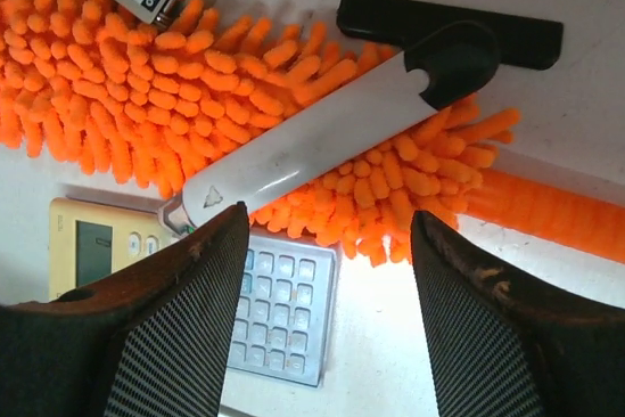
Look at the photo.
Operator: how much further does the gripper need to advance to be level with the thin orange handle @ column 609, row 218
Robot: 2.2 centimetres
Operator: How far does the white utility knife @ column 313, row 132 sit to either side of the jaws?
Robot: 0.7 centimetres left
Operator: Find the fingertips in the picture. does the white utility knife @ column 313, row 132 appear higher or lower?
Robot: higher
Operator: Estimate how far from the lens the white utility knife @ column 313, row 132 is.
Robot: 18.4 centimetres
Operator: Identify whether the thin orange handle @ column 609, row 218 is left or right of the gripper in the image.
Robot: right
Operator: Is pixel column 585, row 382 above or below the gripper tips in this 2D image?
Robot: below
